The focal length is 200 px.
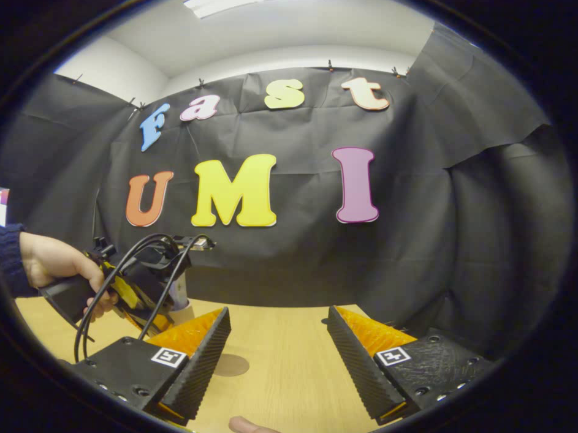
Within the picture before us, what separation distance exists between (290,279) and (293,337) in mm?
259

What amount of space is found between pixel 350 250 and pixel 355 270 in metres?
0.089

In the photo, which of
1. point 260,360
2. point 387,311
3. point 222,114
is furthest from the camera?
point 222,114

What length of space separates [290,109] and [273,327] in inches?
38.86

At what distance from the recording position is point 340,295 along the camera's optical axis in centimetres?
65.9

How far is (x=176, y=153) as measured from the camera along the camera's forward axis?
83.3cm

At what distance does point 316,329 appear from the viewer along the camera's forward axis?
1.582 feet

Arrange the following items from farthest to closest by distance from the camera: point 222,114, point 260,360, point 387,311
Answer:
point 222,114 > point 387,311 > point 260,360

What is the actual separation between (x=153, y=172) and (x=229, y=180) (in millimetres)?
487

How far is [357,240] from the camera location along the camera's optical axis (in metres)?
0.654

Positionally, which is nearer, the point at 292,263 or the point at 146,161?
the point at 292,263

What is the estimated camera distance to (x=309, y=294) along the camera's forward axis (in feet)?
2.181

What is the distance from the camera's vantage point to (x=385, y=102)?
26.60 inches

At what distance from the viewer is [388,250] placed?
0.631m

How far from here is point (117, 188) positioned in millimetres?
801

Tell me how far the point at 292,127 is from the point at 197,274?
807 millimetres

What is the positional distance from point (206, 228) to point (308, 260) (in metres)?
0.416

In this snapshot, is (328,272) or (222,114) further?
(222,114)

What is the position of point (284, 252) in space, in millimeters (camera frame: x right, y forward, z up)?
(-14, 675, -141)

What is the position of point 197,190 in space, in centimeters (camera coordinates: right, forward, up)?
(-39.6, 77.5, 12.9)

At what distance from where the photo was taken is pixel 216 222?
730 mm

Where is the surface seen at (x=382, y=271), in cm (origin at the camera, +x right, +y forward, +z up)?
(34.2, 63.0, -22.4)
